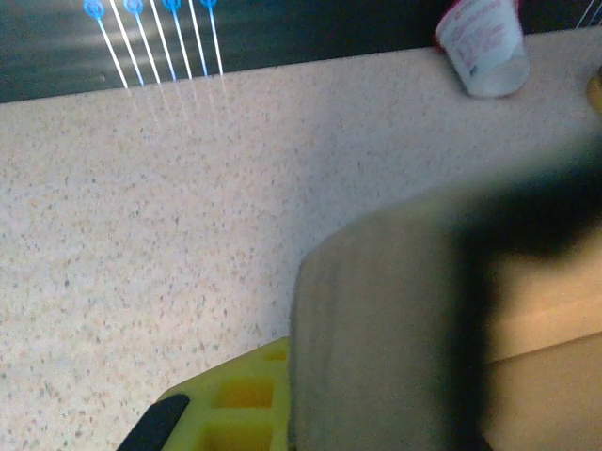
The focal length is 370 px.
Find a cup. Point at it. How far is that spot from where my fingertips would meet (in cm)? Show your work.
Where the fingertips would meet: at (305, 359), depth ≈ 9.3 cm
Cup: at (480, 32), depth ≈ 38.9 cm
Ahead = object depth - fingertip depth = 38.9 - 9.3 = 29.6 cm
Right of the fingertips ≈ 19.1 cm
Down from the fingertips ≈ -24.1 cm
Total distance = √(ahead² + right² + down²) = √(29.6² + 19.1² + (-24.1)²) = 42.7 cm
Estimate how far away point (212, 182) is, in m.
0.339
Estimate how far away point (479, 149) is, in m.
0.370
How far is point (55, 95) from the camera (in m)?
0.407
